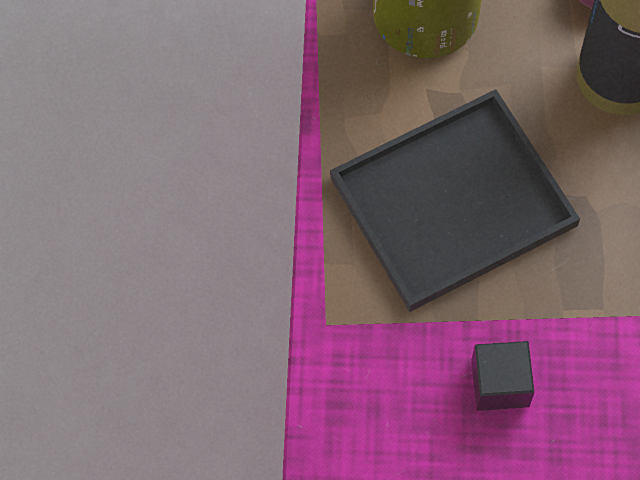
From the viewpoint of this photo, the tray located at column 453, row 199 is 100 cm away.
The distance from the camera to the cube located at column 502, row 375 is 93 cm.
The actual distance between the tray located at column 453, row 199 and the surface at column 277, row 74 is close to 85 cm.
The z-distance from the camera to the surface at column 42, row 12 is 186 cm.
In camera coordinates, the surface at column 29, row 174 has a depth of 178 cm.
Seen from the camera, the surface at column 57, row 144 lies further off than the surface at column 328, row 111 by about 77 cm.
